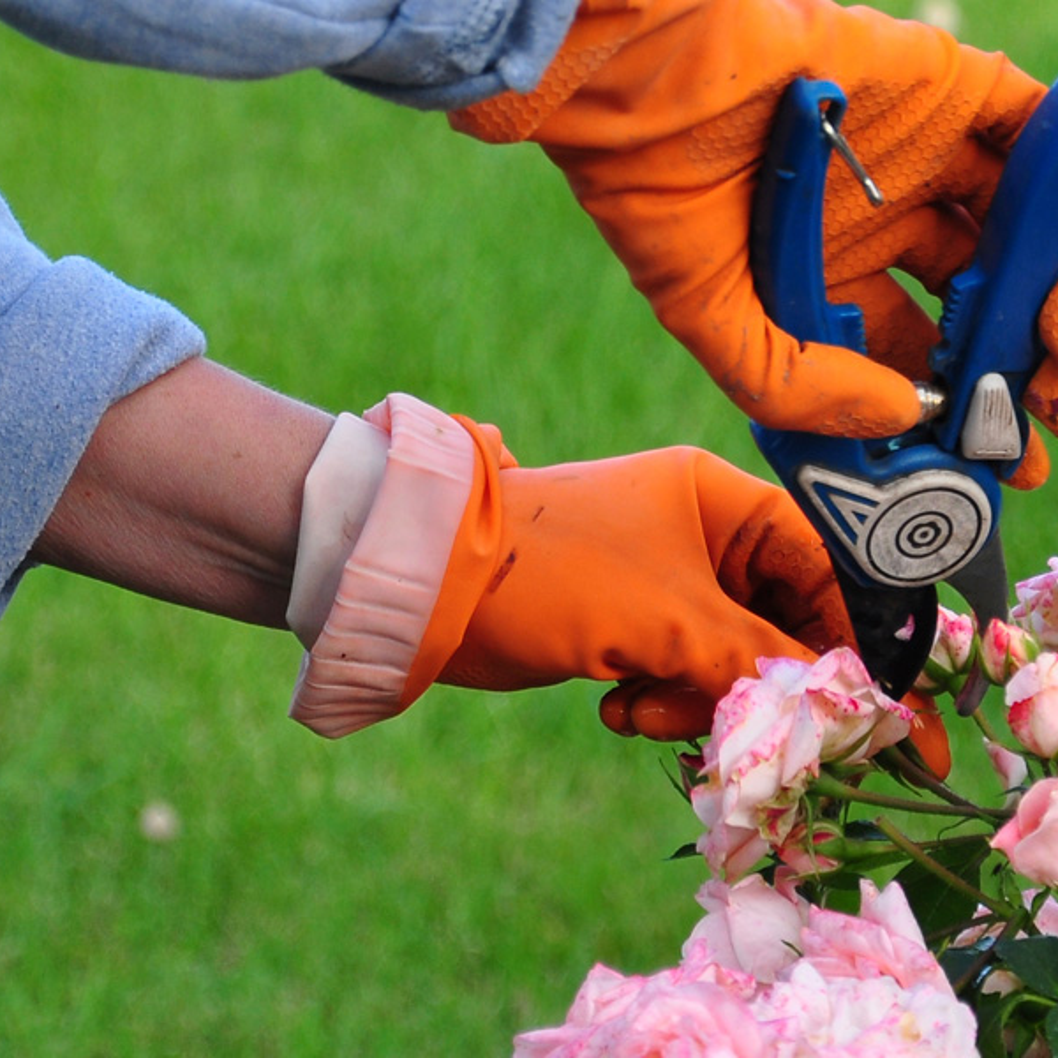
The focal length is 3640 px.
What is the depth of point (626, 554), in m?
1.09
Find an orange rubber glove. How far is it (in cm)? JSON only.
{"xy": [554, 577], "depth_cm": 108.4}
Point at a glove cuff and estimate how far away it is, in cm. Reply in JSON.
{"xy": [392, 561], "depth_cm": 104.3}
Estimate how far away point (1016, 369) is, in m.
1.13
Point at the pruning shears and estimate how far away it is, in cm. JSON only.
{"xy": [977, 367], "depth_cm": 112.5}
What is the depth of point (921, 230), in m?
1.15
